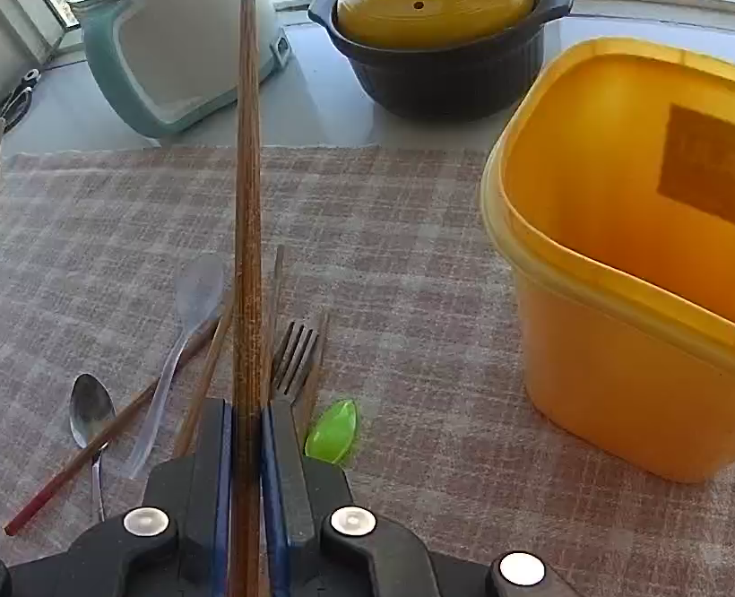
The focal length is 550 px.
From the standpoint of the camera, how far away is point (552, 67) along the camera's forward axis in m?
0.181

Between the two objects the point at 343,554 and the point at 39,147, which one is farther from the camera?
the point at 39,147

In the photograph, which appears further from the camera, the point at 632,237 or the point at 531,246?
the point at 632,237

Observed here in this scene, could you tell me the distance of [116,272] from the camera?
38.3cm

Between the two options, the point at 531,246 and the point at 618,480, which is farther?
the point at 618,480

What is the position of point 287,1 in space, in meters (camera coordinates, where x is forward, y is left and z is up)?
(0.540, 0.075, 0.326)

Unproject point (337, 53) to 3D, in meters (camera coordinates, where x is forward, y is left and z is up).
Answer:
(0.480, 0.020, 0.227)

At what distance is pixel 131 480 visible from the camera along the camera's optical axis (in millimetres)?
284

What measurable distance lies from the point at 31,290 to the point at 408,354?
31.8cm

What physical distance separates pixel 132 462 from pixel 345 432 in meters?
0.129

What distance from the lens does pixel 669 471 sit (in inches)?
8.30

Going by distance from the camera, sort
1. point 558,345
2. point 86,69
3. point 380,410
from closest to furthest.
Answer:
point 558,345, point 380,410, point 86,69

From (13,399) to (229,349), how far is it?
0.177 meters

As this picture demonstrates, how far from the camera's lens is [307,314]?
324 millimetres

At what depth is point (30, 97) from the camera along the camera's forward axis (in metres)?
0.635

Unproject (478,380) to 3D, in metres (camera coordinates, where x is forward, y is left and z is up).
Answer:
(0.276, -0.057, -0.041)

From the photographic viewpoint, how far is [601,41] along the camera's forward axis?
0.181 meters

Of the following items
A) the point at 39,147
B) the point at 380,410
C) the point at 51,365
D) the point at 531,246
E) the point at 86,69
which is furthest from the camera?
the point at 86,69

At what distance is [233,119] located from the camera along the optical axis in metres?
0.457

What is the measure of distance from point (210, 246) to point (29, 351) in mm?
165

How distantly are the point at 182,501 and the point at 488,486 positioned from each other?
0.194 meters

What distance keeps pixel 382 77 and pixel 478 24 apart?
0.254 ft

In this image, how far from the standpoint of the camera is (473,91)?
0.348 m
